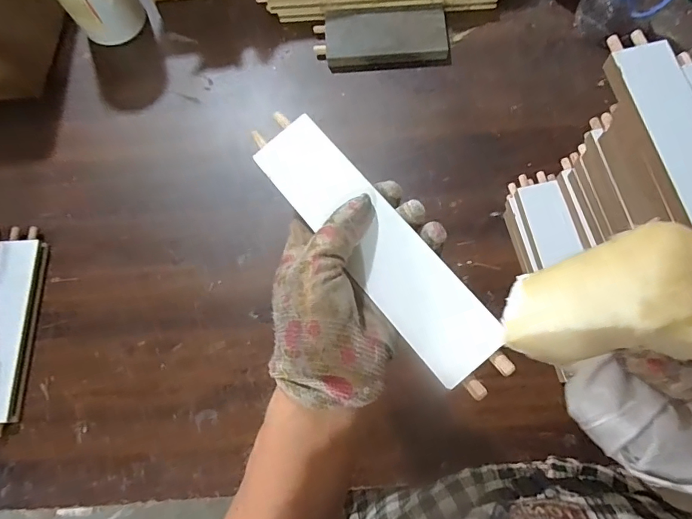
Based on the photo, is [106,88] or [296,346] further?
[106,88]

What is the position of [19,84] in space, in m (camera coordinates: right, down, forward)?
(-0.390, -0.210, 0.584)

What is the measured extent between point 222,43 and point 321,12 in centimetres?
13.7

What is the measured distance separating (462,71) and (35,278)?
0.551m

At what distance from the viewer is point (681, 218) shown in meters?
0.289

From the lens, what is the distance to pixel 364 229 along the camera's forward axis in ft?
0.846

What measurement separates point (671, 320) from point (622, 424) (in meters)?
0.074

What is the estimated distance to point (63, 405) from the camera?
47.8 centimetres

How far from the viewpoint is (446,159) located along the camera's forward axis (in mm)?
515

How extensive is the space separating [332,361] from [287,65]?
469 mm

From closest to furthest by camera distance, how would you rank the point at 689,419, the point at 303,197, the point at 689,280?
the point at 689,280
the point at 689,419
the point at 303,197

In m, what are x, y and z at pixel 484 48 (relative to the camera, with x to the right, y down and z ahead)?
(0.181, -0.271, 0.560)

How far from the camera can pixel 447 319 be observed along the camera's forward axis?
0.797ft

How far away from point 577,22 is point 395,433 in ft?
1.815

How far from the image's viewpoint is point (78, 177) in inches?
21.49

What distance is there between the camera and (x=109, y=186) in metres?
0.542

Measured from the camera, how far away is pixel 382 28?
0.555 metres

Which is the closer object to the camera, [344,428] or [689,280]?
[689,280]

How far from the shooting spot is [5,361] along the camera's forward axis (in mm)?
485

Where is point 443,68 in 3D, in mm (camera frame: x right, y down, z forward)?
(126, -241, 556)

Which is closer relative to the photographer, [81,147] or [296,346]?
[296,346]

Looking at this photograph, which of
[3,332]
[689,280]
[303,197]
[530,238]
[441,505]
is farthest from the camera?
[3,332]

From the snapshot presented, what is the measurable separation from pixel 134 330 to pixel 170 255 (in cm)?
8.8
